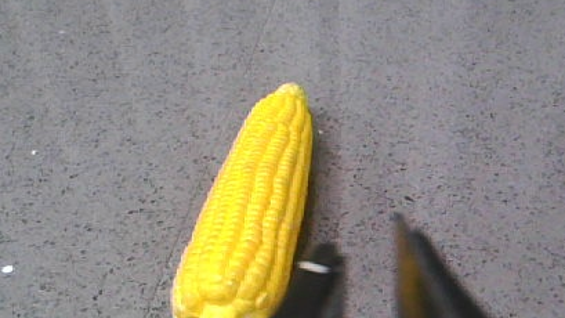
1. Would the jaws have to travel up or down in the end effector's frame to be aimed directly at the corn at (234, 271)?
down
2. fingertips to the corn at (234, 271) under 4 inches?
no
